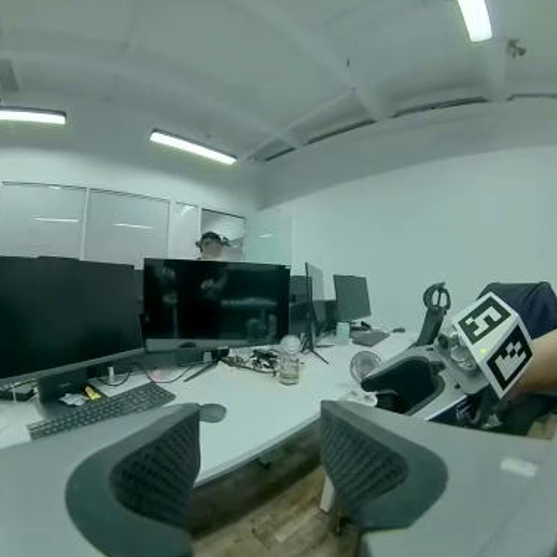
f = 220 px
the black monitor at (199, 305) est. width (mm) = 352
